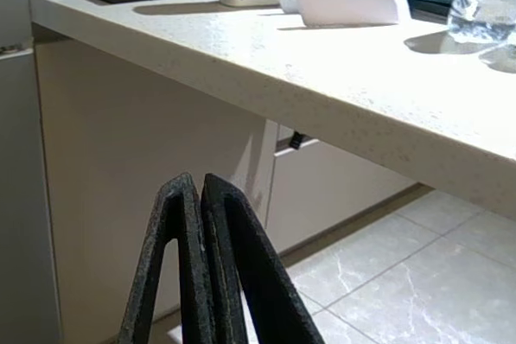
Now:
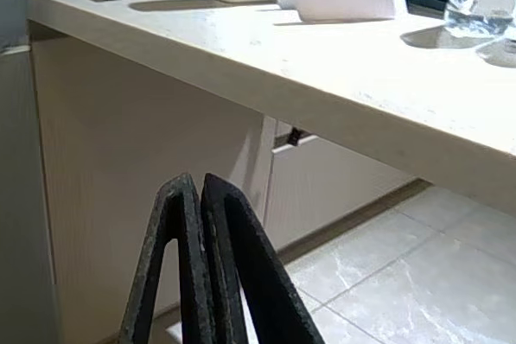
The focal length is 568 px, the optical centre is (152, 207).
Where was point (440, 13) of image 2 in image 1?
[443, 18]
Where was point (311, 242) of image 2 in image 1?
[312, 245]
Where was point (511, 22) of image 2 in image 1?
[514, 27]
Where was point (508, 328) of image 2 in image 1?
[509, 333]
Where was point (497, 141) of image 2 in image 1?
[501, 147]
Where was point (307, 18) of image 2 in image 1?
[311, 23]
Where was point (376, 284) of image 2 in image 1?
[377, 288]
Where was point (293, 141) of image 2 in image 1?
[295, 145]
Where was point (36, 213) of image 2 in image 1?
[39, 216]
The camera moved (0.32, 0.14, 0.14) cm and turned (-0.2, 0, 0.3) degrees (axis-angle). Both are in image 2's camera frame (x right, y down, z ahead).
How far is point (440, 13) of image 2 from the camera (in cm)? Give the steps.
Match in image 1: (443, 18)
Lens distortion: small
Without the rotation = (443, 18) rotated by (0.2, 0, -0.3) degrees = (442, 14)
Shift in x = 442 − 440 = 2 px, too small to triangulate
Depth by eye ≈ 71.4 cm
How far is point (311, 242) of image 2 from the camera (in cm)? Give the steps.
Match in image 1: (312, 245)
Lens distortion: small
Without the rotation = (312, 245) rotated by (0.2, 0, -0.3) degrees = (312, 242)
Shift in x = 312 − 311 = 1 px, too small to triangulate
Depth by eye ≈ 170.8 cm
